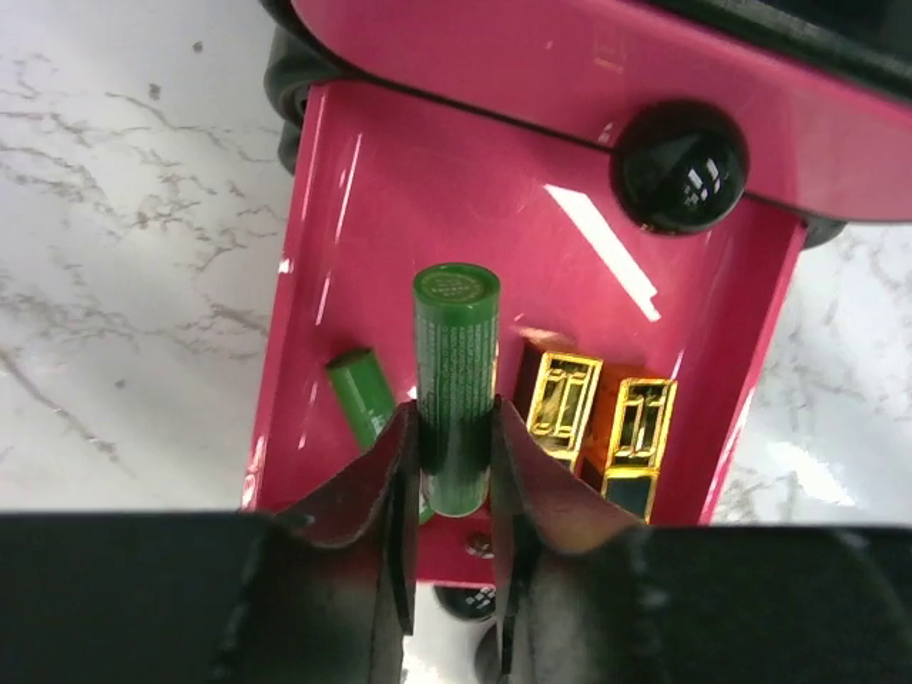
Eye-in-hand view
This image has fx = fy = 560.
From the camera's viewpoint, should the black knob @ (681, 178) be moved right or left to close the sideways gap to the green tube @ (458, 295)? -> Left.
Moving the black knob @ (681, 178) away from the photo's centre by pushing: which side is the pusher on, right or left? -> Left.
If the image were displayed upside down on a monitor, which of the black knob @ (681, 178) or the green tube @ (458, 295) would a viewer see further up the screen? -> The green tube.
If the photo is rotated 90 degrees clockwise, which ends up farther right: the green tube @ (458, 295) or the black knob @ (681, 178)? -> The black knob.
